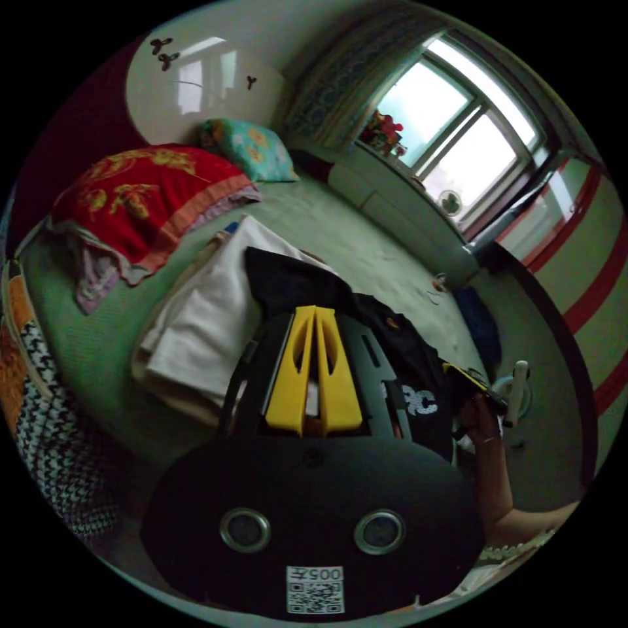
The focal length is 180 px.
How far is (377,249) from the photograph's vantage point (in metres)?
1.031

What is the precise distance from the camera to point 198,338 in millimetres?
214

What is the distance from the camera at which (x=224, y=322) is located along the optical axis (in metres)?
0.243

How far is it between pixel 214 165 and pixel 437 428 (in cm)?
111.6

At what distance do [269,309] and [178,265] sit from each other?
246mm

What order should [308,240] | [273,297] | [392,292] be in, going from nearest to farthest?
[273,297]
[308,240]
[392,292]

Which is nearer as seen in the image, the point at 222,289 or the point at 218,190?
the point at 222,289

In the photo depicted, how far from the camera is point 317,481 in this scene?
40 millimetres

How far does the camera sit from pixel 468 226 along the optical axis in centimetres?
149.7

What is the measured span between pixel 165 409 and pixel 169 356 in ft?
0.339

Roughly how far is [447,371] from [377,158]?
163.6cm

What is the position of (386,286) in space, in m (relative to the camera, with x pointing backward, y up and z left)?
(-0.770, 0.137, -0.311)

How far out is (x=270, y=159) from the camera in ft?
2.289

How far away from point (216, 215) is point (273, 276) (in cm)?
36.2

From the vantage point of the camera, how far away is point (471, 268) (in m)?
1.566

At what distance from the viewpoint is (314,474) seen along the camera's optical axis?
0.042m

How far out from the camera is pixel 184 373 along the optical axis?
0.186 meters

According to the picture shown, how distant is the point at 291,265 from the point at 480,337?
1.714 metres

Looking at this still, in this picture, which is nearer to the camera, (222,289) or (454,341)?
(222,289)

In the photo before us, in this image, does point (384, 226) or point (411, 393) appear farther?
point (384, 226)

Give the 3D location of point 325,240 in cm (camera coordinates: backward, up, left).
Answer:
(-71.8, 31.9, -3.9)

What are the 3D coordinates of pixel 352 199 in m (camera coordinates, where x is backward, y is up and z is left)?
(-1.446, 1.067, -0.329)

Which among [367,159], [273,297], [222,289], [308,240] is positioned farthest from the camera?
[367,159]
